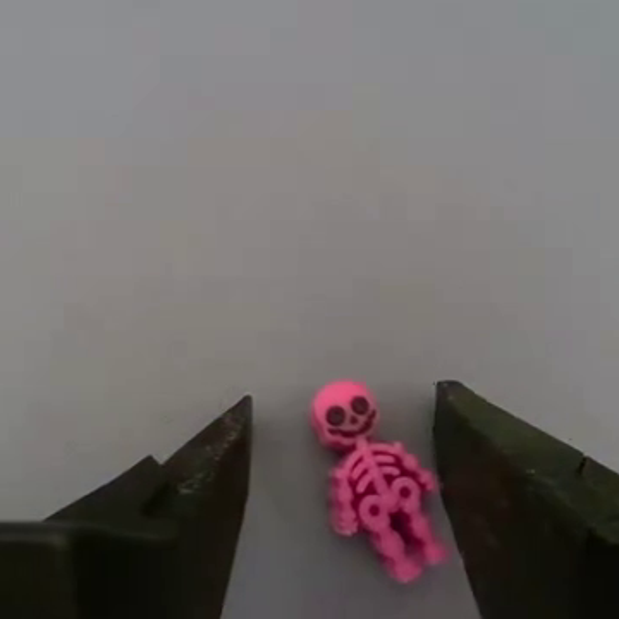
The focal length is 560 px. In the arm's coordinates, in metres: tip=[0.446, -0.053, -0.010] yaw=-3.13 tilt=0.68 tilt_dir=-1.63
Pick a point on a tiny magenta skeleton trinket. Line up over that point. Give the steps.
Tiny magenta skeleton trinket: at (370, 482)
Spot straight below the gripper: (326, 412)
Gap right in the picture ≈ 0.007 m
Gap up in the picture ≈ -0.014 m
Picture right, in the arm's axes = (cos(yaw), sin(yaw)) = (cos(-3.13), sin(-3.13)) = (-1.000, -0.012)
Picture up, in the arm's axes = (-sin(yaw), cos(yaw)) = (0.012, -1.000)
Move = gap right × picture right + gap up × picture up = 0.007 × (-1.000, -0.012) + (-0.014) × (0.012, -1.000) = (-0.007, 0.014) m
Target = tip + move = (0.446, -0.053) + (-0.007, 0.014) = (0.439, -0.039) m
Length of the move = √((-0.007)² + 0.014²) = 0.016 m
Lined up already (within 0.02 m)? 0.016 < 0.02, so yes
